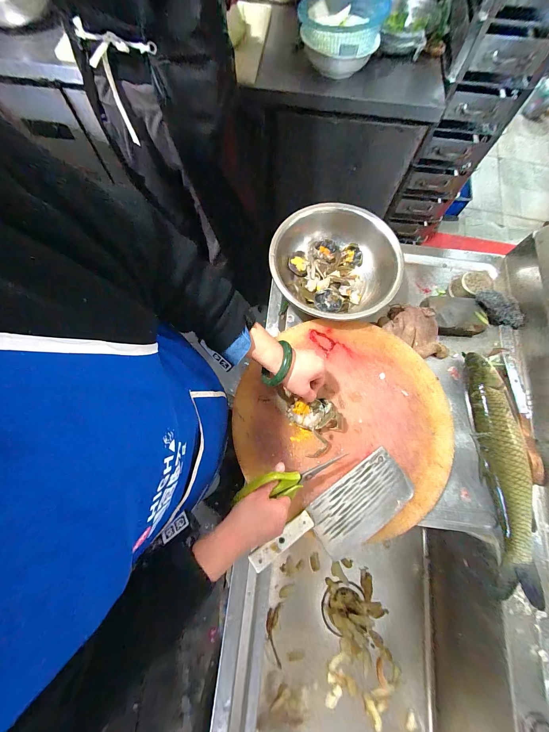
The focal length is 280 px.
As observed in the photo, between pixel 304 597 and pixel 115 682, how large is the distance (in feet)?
3.267

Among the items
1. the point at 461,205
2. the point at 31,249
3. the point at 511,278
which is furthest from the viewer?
the point at 461,205

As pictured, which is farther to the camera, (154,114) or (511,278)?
(511,278)

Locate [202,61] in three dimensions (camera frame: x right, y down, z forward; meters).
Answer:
(-0.142, -0.598, 0.545)

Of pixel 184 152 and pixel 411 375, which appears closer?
pixel 411 375

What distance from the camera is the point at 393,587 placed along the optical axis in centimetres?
70.7

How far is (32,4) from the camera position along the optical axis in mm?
842

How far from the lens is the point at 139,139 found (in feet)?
2.169

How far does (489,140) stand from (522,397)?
105.1 cm

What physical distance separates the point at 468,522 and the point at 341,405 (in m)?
0.318

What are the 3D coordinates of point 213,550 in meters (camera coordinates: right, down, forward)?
(-0.076, 0.229, 0.342)

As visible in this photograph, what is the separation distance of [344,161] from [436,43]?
417 millimetres

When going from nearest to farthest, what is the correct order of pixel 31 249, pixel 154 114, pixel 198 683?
pixel 31 249
pixel 154 114
pixel 198 683

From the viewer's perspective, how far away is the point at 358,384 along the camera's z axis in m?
0.553

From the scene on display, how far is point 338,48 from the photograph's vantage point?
77.8 centimetres

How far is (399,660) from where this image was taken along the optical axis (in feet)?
2.137

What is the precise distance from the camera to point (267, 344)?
15.85 inches

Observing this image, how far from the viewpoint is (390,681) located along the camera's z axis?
63.4 centimetres

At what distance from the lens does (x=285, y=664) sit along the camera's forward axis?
0.651 m

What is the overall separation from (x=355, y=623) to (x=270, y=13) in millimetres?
1998

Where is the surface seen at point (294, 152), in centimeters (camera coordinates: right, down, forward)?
(7.5, -80.0, 103.9)

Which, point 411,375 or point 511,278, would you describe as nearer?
point 411,375

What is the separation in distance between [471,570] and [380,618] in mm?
278
